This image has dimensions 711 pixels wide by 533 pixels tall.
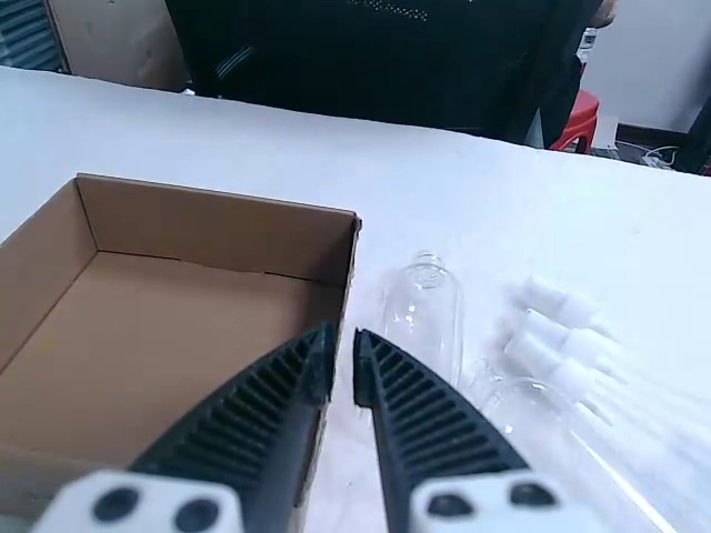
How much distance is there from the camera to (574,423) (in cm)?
23.8

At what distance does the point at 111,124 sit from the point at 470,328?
0.32 metres

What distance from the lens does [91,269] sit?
0.28 metres

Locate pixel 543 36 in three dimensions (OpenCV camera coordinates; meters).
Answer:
(0.177, -0.228, 0.496)

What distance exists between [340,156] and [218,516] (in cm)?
35.2

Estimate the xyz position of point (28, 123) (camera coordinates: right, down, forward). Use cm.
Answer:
(-26.3, -11.2, 39.2)

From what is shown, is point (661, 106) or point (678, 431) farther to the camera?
point (661, 106)

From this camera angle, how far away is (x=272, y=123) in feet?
1.41

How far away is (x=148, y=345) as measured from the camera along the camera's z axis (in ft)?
0.81

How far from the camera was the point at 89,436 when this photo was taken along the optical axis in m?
0.21

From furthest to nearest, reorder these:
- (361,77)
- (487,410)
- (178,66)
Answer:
1. (178,66)
2. (361,77)
3. (487,410)

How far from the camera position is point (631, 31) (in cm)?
179.6

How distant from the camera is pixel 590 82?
1.94 metres

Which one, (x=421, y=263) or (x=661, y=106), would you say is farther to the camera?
(x=661, y=106)

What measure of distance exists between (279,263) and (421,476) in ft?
0.69

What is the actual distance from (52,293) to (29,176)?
0.440ft

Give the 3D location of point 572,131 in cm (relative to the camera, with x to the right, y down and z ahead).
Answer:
(56.0, -36.4, 135.2)

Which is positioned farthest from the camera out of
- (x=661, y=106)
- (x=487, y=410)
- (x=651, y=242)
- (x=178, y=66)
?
(x=661, y=106)

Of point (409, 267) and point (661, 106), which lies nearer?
point (409, 267)

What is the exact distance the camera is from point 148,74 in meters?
1.27

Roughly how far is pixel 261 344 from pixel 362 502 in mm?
90

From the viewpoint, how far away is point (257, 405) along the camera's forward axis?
4.00 inches

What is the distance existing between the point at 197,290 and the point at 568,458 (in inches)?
8.01
